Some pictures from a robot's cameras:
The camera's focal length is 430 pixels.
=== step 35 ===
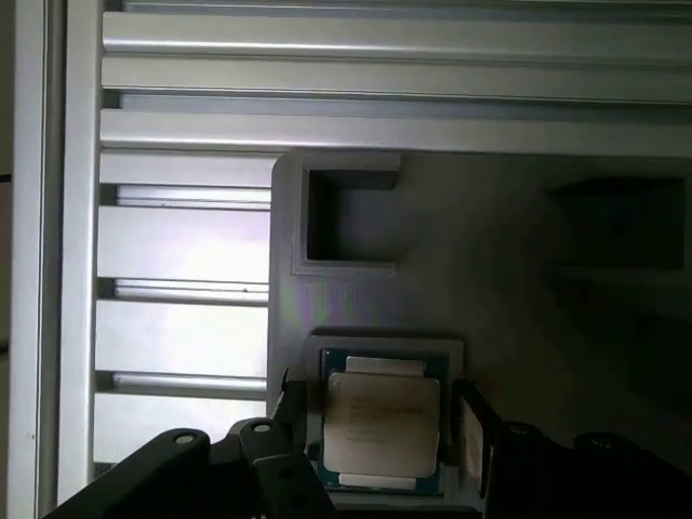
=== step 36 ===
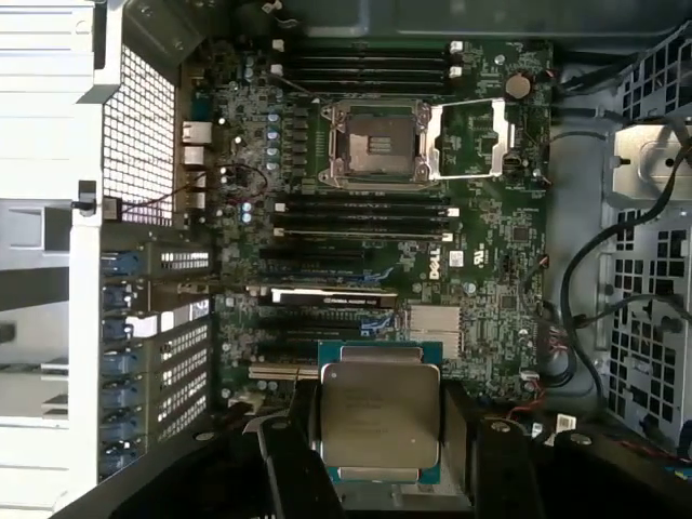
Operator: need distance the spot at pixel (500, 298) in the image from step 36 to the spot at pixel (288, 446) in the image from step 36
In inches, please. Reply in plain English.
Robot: Straight-line distance, the spot at pixel (500, 298) in the image from step 36 to the spot at pixel (288, 446) in the image from step 36: 12.0 inches.
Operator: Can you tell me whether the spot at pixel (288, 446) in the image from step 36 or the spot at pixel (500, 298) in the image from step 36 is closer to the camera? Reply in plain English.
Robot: Measured from the camera, the closer of the spot at pixel (288, 446) in the image from step 36 and the spot at pixel (500, 298) in the image from step 36 is the spot at pixel (288, 446) in the image from step 36.
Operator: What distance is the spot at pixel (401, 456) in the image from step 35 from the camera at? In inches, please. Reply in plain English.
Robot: Measured from the camera, the spot at pixel (401, 456) in the image from step 35 is 6.3 inches away.
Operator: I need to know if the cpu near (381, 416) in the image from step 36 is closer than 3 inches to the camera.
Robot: nope
